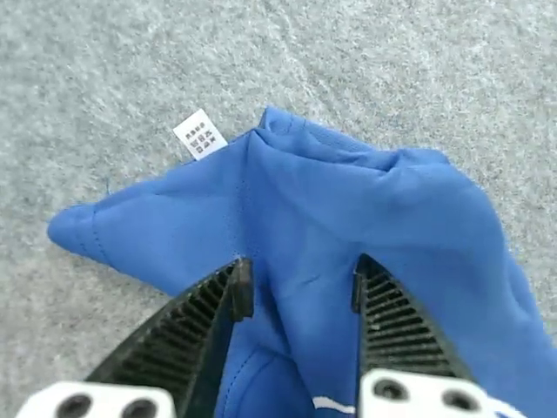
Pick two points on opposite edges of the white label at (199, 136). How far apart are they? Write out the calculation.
Real span ≈ 1.5 cm
Edges: (186, 146), (214, 126)
Span in the image = sqrt((214 - 186)^2 + (146 - 126)^2) = 34 px
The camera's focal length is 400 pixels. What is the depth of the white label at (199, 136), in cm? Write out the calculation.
Depth = focal length * real span / span in the image = 400 * 1.5 / 34 = 17.6 cm
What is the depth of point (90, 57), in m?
0.164
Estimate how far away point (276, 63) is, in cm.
17.7
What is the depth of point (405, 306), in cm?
10.1
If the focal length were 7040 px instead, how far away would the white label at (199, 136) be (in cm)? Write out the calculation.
Depth = focal length * real span / span in the image = 7040 * 1.5 / 34 = 310.6 cm
